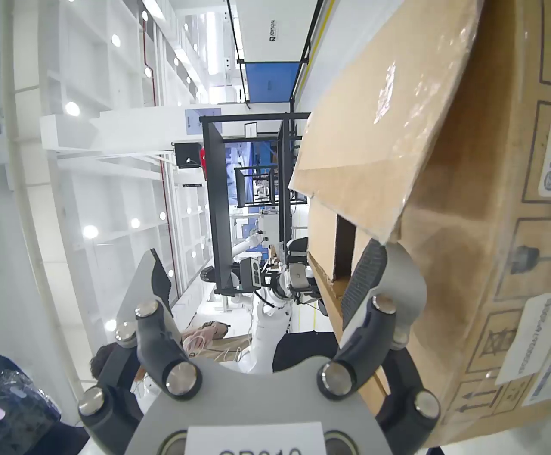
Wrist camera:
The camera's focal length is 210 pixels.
The distance from the camera to the spot at pixel <89, 132> is 317.8 centimeters.
Of the spot at pixel <122, 197> and the spot at pixel <75, 127>, the camera is closer to the spot at pixel <75, 127>.
The z-distance from the camera to the spot at pixel <281, 296> is 48.1 centimeters.
The camera sees the spot at pixel <219, 229> at a depth of 94.2 centimeters.
The estimated depth of the spot at pixel <253, 276> from the camera is 42.4 centimeters.
The straight-line distance between the spot at pixel <89, 132> and the spot at pixel <253, 276> is 432.2 centimeters.
